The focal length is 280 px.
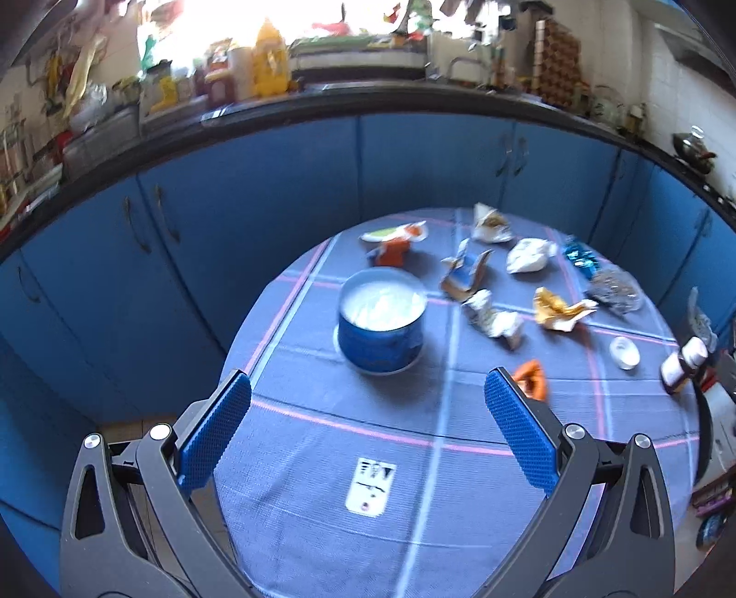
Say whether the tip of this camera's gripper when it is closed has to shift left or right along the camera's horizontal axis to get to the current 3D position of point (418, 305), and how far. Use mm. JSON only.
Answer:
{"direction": "right", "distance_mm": 40}

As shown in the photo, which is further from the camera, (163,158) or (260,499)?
(163,158)

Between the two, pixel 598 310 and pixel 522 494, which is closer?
pixel 522 494

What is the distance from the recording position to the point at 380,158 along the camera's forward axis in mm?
463

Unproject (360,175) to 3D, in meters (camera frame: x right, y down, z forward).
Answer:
(-0.012, -0.214, 0.476)

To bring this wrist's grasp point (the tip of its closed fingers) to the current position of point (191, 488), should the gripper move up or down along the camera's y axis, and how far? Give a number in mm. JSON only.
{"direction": "down", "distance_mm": 19}

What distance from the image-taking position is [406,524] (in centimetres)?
14.5

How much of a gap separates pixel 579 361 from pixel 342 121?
0.464m

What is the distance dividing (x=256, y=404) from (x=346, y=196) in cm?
39.3

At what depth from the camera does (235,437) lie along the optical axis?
190 millimetres

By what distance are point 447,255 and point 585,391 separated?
0.231 meters

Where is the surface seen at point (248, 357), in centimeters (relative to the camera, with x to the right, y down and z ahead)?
(-11.1, 5.8, 24.5)

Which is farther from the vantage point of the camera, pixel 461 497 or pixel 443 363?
pixel 443 363

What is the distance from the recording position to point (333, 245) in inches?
14.31

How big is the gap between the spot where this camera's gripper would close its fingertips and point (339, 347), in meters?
0.126

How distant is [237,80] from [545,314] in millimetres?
855

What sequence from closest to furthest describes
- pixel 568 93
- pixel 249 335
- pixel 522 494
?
pixel 522 494, pixel 249 335, pixel 568 93

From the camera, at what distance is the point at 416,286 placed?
23.5cm

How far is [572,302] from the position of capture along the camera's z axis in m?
0.284

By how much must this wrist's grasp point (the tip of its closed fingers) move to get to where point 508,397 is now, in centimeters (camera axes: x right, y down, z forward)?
(5.1, 0.2, -4.1)

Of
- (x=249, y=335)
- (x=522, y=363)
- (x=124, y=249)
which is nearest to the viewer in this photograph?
(x=522, y=363)

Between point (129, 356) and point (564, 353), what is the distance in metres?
0.842

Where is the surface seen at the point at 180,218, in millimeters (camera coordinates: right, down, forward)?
(-315, -130, 389)

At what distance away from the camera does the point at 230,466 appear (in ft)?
0.562

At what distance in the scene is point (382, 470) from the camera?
0.176 m

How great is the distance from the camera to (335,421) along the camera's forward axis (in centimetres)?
20.4

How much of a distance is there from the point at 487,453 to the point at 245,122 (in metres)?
0.493
